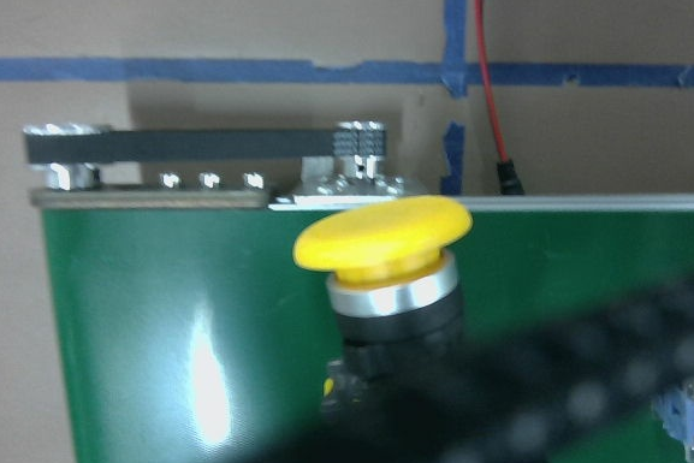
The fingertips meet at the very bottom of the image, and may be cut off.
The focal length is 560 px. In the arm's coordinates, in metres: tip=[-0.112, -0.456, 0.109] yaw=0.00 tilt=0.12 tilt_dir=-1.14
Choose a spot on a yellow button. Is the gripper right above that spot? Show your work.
Yellow button: at (383, 233)
Where the gripper would land: (396, 313)
Error right in the picture ≈ -0.011 m
Error up in the picture ≈ 0.065 m
Picture right, in the arm's axes = (cos(yaw), sin(yaw)) = (cos(0.00), sin(0.00)) = (1.000, 0.000)
Picture up, in the arm's axes = (-sin(yaw), cos(yaw)) = (0.000, 1.000)
Move = error right · picture right + error up · picture up = -0.011 · (1.000, 0.000) + 0.065 · (0.000, 1.000) = (-0.011, 0.065) m
Goal = tip + move = (-0.112, -0.456) + (-0.011, 0.065) = (-0.123, -0.391) m
Distance to move = √((-0.011)² + 0.065²) = 0.066 m
Lined up (within 0.02 m)? 0.066 ≥ 0.02, so no
